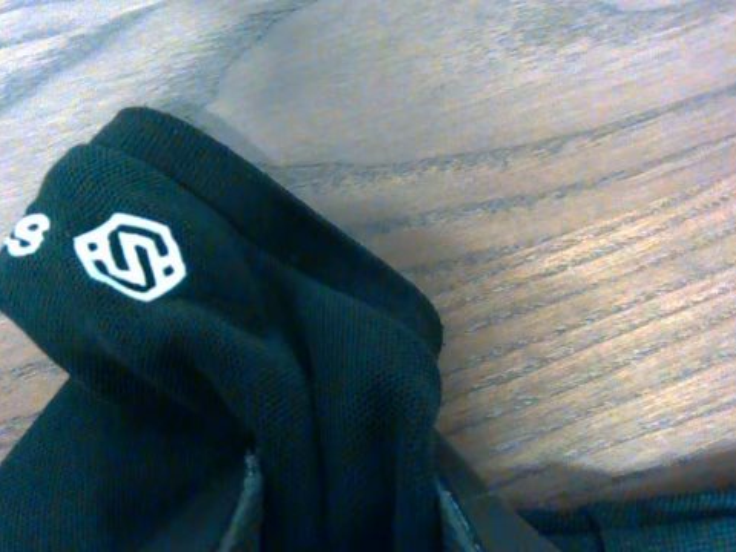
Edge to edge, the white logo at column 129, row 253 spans 0.017 metres.
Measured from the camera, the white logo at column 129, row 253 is 0.098 metres away.
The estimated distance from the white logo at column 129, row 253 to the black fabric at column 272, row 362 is 0.036 metres.
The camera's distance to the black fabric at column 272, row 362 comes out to 0.094 metres.
